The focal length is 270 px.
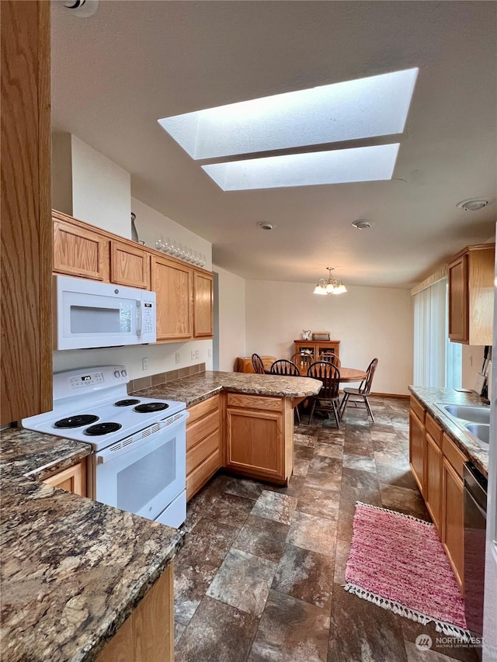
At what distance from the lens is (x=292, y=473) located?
2672mm

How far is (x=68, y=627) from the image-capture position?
0.46m

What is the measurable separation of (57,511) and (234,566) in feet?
4.22

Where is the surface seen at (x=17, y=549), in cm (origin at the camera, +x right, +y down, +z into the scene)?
(-55, 51, 63)

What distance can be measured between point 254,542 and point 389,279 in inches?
171

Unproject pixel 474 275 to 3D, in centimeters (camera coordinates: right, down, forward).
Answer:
(165, -40, 196)

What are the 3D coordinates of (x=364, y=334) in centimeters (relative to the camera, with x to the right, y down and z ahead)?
(250, 8, 577)

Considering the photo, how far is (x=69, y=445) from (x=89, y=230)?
115 centimetres

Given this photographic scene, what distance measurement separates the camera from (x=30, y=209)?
445 mm

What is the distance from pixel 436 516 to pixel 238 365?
4.14 m

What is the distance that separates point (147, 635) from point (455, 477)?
160 centimetres

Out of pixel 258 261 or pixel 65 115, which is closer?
pixel 65 115

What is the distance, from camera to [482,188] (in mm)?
1659

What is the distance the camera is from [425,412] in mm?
2066

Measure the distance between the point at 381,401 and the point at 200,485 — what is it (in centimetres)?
428

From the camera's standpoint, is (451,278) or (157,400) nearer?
(157,400)

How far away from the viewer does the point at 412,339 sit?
214 inches

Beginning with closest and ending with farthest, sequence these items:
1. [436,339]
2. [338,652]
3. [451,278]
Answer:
[338,652]
[451,278]
[436,339]

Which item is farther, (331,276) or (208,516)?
(331,276)

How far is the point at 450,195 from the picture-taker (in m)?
1.76

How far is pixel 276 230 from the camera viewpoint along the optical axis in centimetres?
260

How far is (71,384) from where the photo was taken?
1.69 metres

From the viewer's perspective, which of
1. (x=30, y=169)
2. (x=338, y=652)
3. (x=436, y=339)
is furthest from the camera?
(x=436, y=339)
